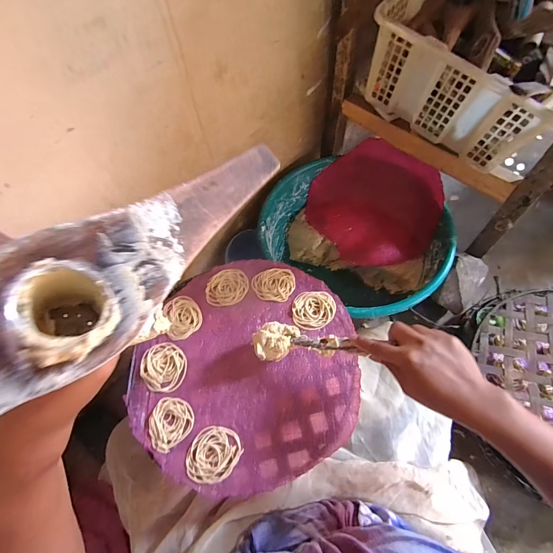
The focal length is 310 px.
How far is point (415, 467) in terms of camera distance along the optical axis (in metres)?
0.468

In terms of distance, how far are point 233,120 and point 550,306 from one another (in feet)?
2.563

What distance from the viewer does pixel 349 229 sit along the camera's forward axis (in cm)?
80.2

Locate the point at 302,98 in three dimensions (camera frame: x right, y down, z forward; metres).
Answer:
(0.060, -0.404, 0.732)

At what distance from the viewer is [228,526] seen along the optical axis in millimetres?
451

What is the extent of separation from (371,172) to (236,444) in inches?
26.80

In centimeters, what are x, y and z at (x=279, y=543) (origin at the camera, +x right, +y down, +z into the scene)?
(0.5, 36.9, 41.1)

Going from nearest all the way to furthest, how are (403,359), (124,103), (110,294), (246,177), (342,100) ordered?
(110,294) → (246,177) → (403,359) → (124,103) → (342,100)

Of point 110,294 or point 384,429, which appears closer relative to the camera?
point 110,294

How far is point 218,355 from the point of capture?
507mm

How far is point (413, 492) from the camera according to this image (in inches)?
17.79

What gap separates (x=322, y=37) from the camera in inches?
26.38

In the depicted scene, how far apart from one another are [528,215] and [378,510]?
90.2 cm

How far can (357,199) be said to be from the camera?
809 mm

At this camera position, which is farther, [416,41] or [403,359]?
[416,41]

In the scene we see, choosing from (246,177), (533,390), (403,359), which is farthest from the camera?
(533,390)

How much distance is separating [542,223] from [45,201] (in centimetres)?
116.4

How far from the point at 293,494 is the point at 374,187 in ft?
2.248

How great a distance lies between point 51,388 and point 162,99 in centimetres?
47.2

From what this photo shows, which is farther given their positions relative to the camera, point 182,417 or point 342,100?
point 342,100

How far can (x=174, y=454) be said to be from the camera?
1.430ft

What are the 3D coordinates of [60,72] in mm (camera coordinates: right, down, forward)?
(-246, -232, 378)

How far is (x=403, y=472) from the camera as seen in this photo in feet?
1.492
